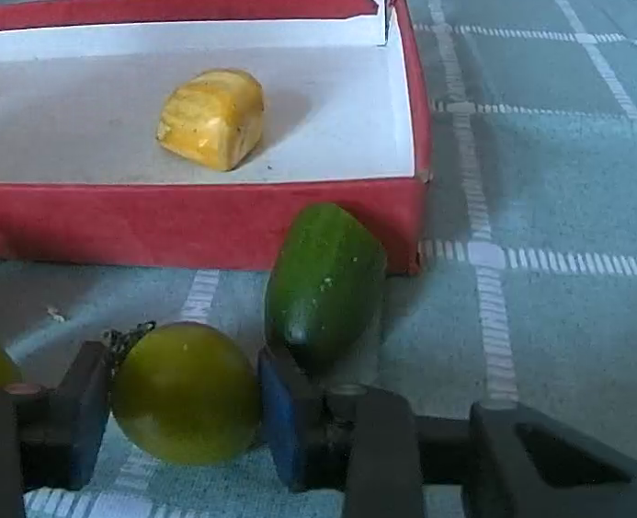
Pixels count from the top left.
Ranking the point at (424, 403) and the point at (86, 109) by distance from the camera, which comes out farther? point at (86, 109)
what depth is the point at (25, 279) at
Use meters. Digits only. 0.213
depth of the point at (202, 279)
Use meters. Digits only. 0.215
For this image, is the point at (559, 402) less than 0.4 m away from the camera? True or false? True
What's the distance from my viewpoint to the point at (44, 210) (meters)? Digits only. 0.201
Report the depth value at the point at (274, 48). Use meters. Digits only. 0.352
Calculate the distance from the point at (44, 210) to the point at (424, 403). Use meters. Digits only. 0.127
